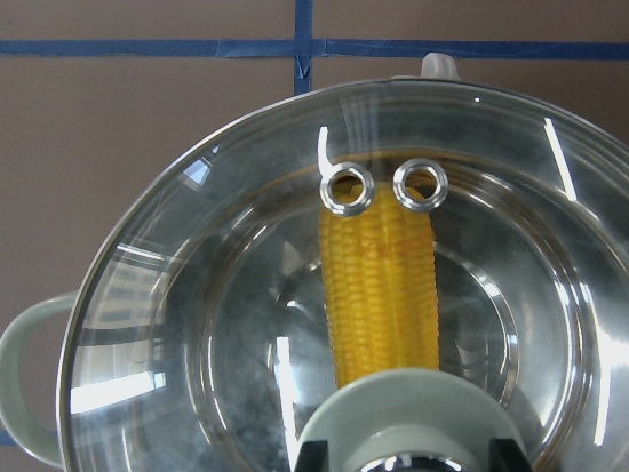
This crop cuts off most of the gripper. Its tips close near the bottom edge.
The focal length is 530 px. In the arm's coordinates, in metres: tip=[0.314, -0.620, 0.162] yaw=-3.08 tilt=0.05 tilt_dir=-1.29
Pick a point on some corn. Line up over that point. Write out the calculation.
Corn: at (377, 256)
Going straight down, the gripper lands at: (408, 469)
Error right in the picture ≈ -0.008 m
Error up in the picture ≈ 0.064 m
Picture right, in the arm's axes = (cos(yaw), sin(yaw)) = (cos(-3.08), sin(-3.08)) = (-0.998, -0.062)
Picture up, in the arm's axes = (-sin(yaw), cos(yaw)) = (0.062, -0.998)
Move = error right × picture right + error up × picture up = -0.008 × (-0.998, -0.062) + 0.064 × (0.062, -0.998) = (0.012, -0.063) m
Target = tip + move = (0.314, -0.620) + (0.012, -0.063) = (0.326, -0.683) m
Distance to move = √(0.012² + (-0.063)²) = 0.064 m
Lined up already (within 0.02 m)? 0.064 ≥ 0.02, so no
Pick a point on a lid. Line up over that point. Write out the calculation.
Lid: at (563, 303)
Going straight down, the gripper lands at: (408, 469)
Error right in the picture ≈ 0.081 m
Error up in the picture ≈ 0.039 m
Picture right, in the arm's axes = (cos(yaw), sin(yaw)) = (cos(-3.08), sin(-3.08)) = (-0.998, -0.062)
Picture up, in the arm's axes = (-sin(yaw), cos(yaw)) = (0.062, -0.998)
Move = error right × picture right + error up × picture up = 0.081 × (-0.998, -0.062) + 0.039 × (0.062, -0.998) = (-0.078, -0.044) m
Target = tip + move = (0.314, -0.620) + (-0.078, -0.044) = (0.236, -0.664) m
Distance to move = √((-0.078)² + (-0.044)²) = 0.090 m
Lined up already (within 0.02 m)? 0.090 ≥ 0.02, so no
